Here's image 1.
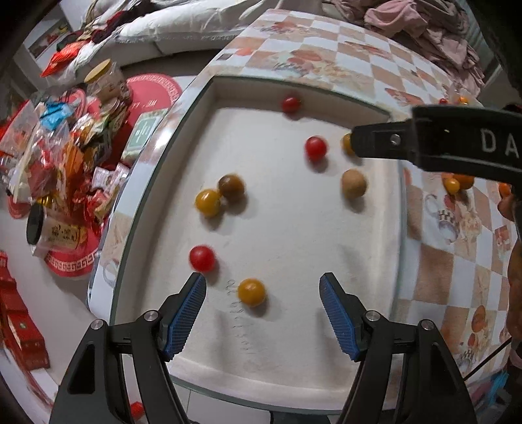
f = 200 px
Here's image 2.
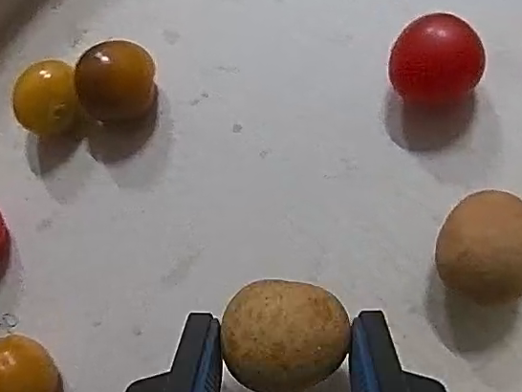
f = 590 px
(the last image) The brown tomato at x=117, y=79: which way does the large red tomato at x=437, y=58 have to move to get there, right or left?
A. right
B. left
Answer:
B. left
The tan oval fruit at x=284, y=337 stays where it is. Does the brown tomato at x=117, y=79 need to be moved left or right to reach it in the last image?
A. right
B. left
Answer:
A. right
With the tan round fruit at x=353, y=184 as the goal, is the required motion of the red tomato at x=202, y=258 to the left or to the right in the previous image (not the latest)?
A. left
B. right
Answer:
B. right
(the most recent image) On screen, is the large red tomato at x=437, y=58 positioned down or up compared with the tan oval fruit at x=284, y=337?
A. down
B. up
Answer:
B. up
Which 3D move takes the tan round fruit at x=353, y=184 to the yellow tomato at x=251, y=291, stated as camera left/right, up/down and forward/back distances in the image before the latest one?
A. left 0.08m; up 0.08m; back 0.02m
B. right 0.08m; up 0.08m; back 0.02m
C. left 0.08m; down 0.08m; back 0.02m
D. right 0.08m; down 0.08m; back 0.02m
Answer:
C. left 0.08m; down 0.08m; back 0.02m
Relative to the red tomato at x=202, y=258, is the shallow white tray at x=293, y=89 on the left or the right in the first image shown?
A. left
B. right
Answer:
B. right
